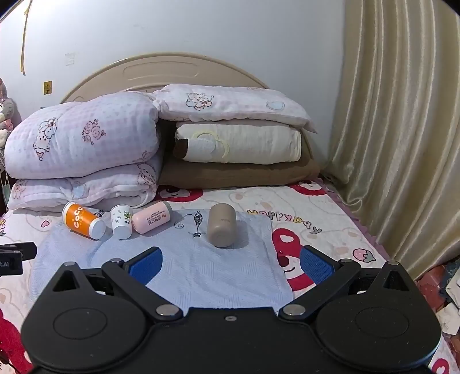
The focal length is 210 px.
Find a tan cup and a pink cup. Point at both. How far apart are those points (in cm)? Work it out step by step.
Tan cup: at (221, 225), depth ≈ 51.6 cm
Pink cup: at (151, 216), depth ≈ 55.1 cm
Difference in the image plane ≈ 19.4 cm
Depth difference = 55.1 - 51.6 = 3.5 cm
Straight-line distance = √(difference in the image plane² + depth difference²) = √(19.4² + 3.5²) = 19.7 cm
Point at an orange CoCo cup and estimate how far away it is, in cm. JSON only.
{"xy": [83, 221], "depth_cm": 48.6}
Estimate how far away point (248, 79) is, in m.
1.012
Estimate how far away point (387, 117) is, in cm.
79.6
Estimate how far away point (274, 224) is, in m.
0.678
